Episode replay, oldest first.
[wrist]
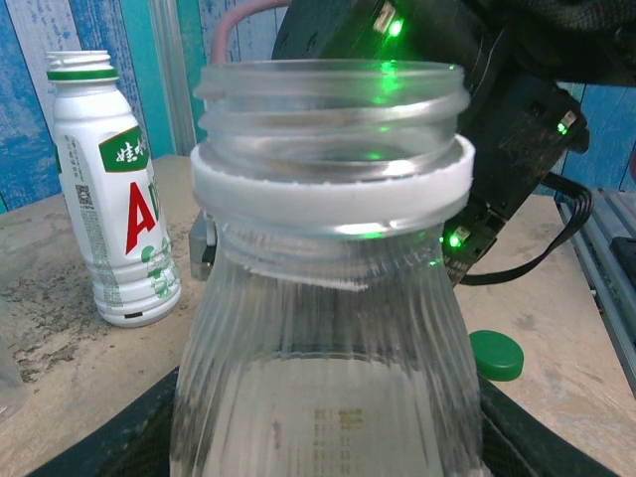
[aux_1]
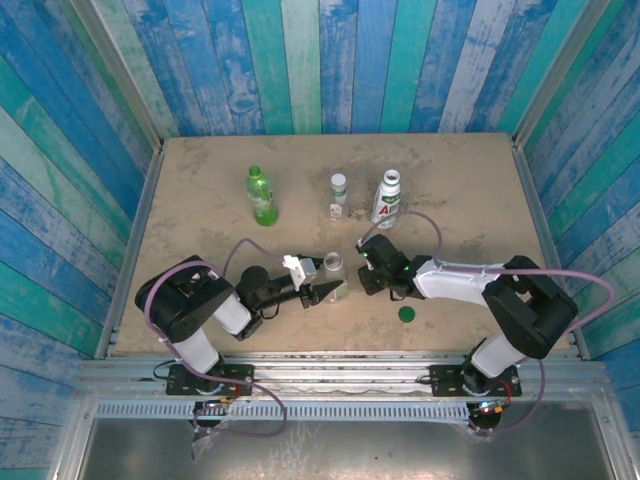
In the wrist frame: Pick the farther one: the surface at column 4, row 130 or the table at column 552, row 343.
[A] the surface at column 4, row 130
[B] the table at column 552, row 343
A
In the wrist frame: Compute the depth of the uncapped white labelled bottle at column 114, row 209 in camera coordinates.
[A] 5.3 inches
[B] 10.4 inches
B
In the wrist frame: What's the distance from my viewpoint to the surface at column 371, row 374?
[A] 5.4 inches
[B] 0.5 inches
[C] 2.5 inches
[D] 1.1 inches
C
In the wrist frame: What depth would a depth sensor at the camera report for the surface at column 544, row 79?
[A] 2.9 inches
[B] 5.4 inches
B
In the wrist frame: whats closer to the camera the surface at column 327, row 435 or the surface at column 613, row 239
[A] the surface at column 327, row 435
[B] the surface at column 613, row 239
A
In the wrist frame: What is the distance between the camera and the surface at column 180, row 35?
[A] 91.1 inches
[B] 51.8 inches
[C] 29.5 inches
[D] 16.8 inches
C
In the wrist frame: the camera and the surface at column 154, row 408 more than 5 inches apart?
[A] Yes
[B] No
B
